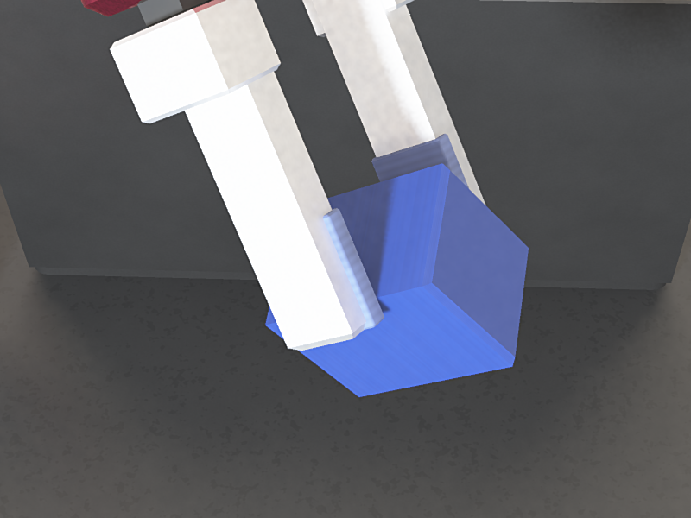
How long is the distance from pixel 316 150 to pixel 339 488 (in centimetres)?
16.3

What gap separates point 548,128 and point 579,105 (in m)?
0.02

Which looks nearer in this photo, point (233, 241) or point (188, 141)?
point (188, 141)

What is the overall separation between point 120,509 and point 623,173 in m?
0.29

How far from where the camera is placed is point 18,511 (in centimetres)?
71.0

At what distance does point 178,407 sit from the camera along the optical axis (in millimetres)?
756

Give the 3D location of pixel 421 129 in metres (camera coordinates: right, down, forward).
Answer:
(0.019, -0.033, 0.382)

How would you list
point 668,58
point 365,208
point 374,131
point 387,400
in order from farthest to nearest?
point 387,400 → point 668,58 → point 374,131 → point 365,208

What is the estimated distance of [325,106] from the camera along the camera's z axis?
0.69 metres

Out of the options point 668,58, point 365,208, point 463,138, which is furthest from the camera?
point 463,138

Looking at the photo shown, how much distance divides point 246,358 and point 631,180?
0.22 metres

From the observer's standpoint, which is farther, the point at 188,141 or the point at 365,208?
the point at 188,141

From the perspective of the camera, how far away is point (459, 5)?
63.4 cm

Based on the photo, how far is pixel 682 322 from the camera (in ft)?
2.61

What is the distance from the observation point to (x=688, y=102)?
2.232 ft

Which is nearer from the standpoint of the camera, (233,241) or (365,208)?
(365,208)

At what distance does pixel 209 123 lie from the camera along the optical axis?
13.11 inches

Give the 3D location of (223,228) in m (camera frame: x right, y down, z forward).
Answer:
(-0.064, -0.016, 0.779)

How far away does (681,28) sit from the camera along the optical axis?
2.100ft

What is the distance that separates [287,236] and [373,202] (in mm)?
36

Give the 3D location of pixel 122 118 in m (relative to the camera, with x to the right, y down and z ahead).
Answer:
(-0.106, -0.066, 0.707)

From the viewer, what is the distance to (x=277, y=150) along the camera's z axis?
32.8 centimetres

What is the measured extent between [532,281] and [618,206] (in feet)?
0.26
